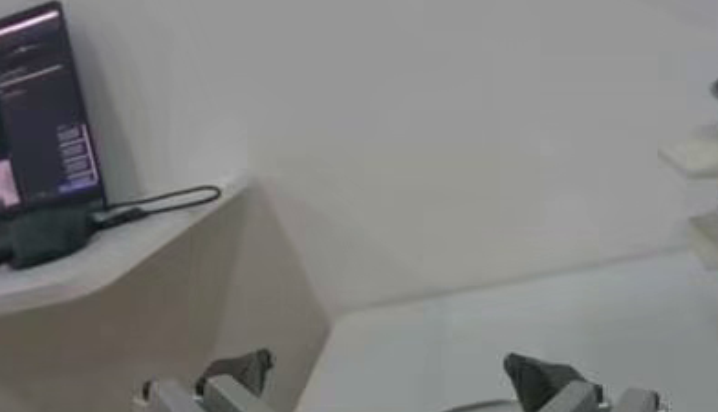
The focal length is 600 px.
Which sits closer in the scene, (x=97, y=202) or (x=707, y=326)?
(x=707, y=326)

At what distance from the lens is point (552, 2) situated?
0.653m

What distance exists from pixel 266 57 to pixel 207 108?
0.324ft

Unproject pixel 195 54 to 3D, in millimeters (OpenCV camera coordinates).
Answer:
(-198, -184, 734)

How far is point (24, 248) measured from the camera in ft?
1.673

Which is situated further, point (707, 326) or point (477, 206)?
point (477, 206)

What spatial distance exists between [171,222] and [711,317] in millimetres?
499

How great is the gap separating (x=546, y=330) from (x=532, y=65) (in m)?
0.291

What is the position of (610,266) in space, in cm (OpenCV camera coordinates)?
(29.2, 7.0, 69.2)

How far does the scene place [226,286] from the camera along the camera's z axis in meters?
0.801

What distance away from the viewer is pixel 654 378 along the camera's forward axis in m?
0.477

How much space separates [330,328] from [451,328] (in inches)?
7.69

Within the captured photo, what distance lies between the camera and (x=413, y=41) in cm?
68.7

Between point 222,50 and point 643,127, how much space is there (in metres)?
0.495

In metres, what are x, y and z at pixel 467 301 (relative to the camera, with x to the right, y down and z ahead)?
(0.129, 0.112, 0.709)

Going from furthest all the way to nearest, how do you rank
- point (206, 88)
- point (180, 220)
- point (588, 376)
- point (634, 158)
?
point (206, 88), point (634, 158), point (180, 220), point (588, 376)

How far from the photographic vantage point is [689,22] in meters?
0.635

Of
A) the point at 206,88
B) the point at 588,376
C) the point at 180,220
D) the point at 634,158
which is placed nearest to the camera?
the point at 588,376

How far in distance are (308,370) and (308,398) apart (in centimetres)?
22.0

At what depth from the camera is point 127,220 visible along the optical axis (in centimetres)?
60.7

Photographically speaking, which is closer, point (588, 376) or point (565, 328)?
point (588, 376)

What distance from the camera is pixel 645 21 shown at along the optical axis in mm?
641

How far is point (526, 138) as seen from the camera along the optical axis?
0.689 metres
